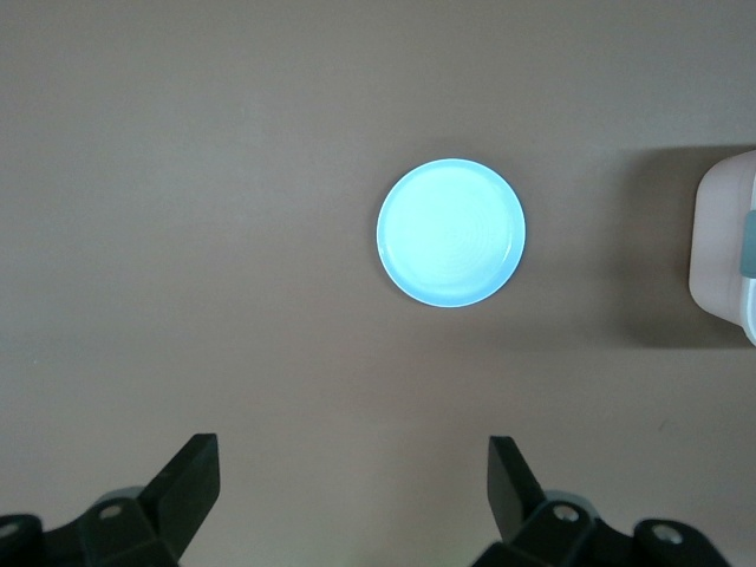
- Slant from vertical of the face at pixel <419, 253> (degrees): 89
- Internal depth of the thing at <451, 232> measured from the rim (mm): 11
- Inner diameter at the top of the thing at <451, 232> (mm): 170
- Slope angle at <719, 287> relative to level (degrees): 80
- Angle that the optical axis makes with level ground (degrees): 81
